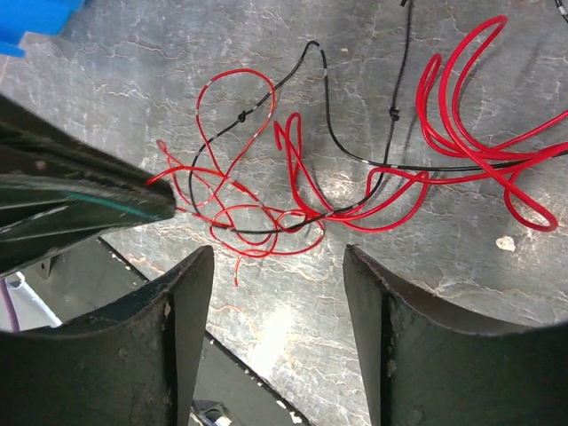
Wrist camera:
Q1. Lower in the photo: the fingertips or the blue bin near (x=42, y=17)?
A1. the fingertips

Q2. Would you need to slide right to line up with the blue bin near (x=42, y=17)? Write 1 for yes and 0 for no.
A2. 0

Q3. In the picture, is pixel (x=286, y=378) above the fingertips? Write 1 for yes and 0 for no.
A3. 0

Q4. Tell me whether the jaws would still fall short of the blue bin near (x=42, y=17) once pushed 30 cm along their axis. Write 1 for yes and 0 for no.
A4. 0

